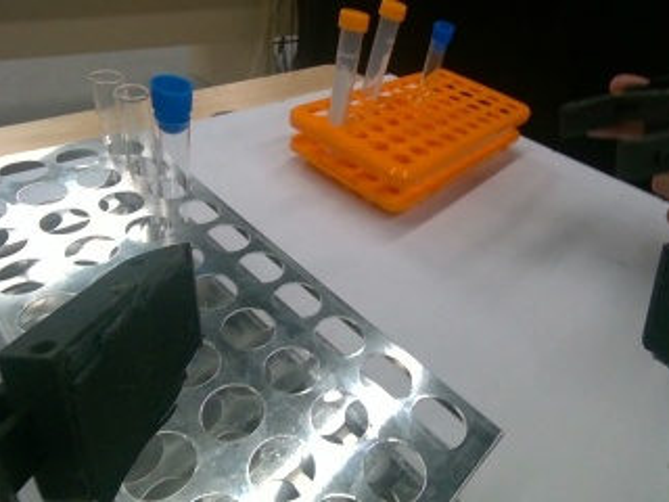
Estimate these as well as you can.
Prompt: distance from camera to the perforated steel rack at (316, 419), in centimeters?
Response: It's 14.3 centimeters away.

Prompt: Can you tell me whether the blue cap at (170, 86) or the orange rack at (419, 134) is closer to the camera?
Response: The blue cap.

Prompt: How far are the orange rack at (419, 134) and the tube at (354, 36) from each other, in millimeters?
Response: I get 97 millimeters.

